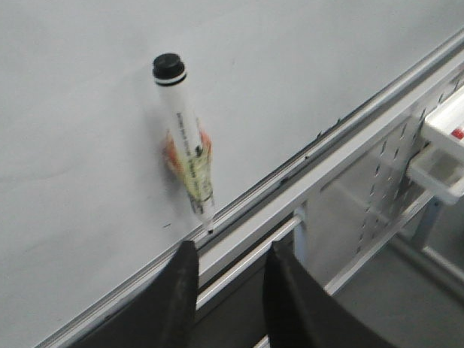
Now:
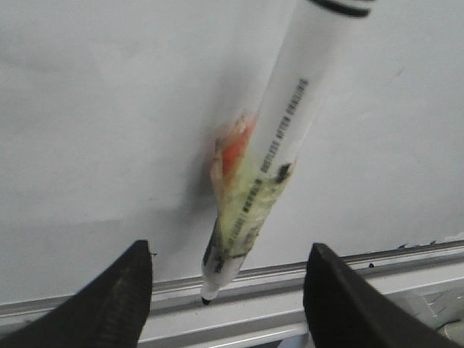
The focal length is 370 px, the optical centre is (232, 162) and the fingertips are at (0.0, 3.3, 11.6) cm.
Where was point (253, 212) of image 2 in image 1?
[198, 175]
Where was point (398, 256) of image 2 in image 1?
[322, 141]
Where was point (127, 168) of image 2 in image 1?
[130, 188]
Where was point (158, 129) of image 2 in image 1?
[133, 161]
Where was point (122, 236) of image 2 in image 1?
[145, 225]
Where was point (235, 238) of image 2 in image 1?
[199, 191]
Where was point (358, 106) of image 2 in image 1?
[224, 89]
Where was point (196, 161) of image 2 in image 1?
[160, 165]
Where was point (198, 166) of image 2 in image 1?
[162, 167]
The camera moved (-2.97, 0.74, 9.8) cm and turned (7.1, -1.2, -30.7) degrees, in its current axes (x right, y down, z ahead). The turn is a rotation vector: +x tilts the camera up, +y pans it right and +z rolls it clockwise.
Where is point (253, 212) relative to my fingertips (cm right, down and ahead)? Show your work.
Same point in image 1: (198, 175)
Lens distortion: small
Without the rotation = (198, 175) rotated by (-7.1, 1.2, 30.7) degrees = (191, 202)
Shift in x = 191 - 253 = -62 px
Pixels from centre = 191 - 232 = -41 px
Depth = (focal length * move right - pixels from centre * move ahead) / shift = (370 * (-2.97) - (-41) * 9.8) / (-62) = (-1098.9 - (-401.8)) / (-62) = -697.1 / (-62) = 11.2 cm
Right of the camera = (x - centre x) * depth / focal length = (253 - 232) * 11.2 / 370 = 0.6 cm
Down from the camera = (y - centre y) * depth / focal length = (212 - 162) * 11.2 / 370 = 1.5 cm
From the fingertips = (right, down, depth) - fingertips = (0.6, 1.5, 11.2) - (0.0, 3.3, 11.6) = (0.6, -1.8, -0.4) cm
Would the fingertips close on that exact spot? maybe
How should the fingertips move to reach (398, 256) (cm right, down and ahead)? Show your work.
Same point in image 1: (322, 141)
Lens distortion: small
Without the rotation = (322, 141) rotated by (-7.1, 1.2, 30.7) degrees = (317, 236)
Shift in x = 317 - 398 = -81 px
Pixels from centre = 317 - 232 = 85 px
Depth = (focal length * move right - pixels from centre * move ahead) / shift = (370 * (-2.97) - 85 * 9.8) / (-81) = (-1098.9 - 833) / (-81) = -1931.9 / (-81) = 23.9 cm
Right of the camera = (x - centre x) * depth / focal length = (398 - 232) * 23.9 / 370 = 10.7 cm
Down from the camera = (y - centre y) * depth / focal length = (256 - 162) * 23.9 / 370 = 6.1 cm
From the fingertips = (right, down, depth) - fingertips = (10.7, 6.1, 23.9) - (0.0, 3.3, 11.6) = (10.7, 2.8, 12.3) cm
Would the fingertips close on that exact spot? no
